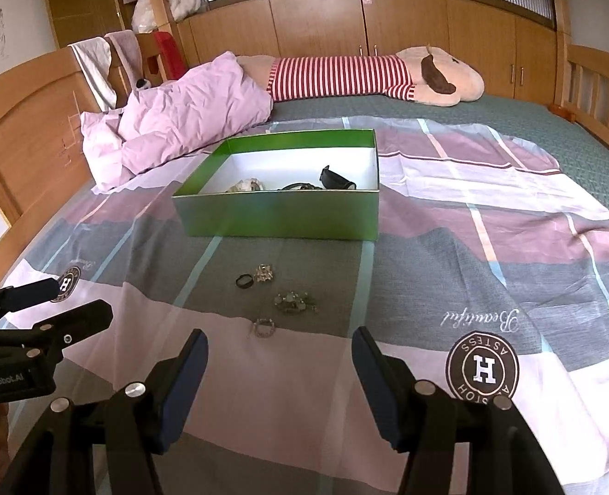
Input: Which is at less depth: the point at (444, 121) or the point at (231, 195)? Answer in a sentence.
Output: The point at (231, 195) is nearer.
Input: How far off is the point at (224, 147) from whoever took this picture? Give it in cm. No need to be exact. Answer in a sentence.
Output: Its depth is about 49 centimeters.
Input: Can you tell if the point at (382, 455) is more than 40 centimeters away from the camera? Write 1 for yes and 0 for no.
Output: 0
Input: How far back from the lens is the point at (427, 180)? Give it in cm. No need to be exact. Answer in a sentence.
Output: That's 44 centimeters.
